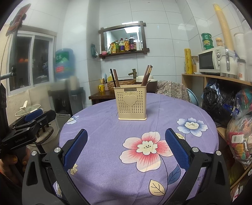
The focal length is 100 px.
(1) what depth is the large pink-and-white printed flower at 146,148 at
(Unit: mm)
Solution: 256 mm
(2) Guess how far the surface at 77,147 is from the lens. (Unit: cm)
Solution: 7.9 cm
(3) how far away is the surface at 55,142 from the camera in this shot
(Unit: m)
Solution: 0.962 m
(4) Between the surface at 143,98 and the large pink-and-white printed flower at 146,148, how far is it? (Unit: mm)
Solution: 208 mm
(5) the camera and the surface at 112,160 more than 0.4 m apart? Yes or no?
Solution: no
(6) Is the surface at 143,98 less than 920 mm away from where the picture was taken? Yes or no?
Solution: yes
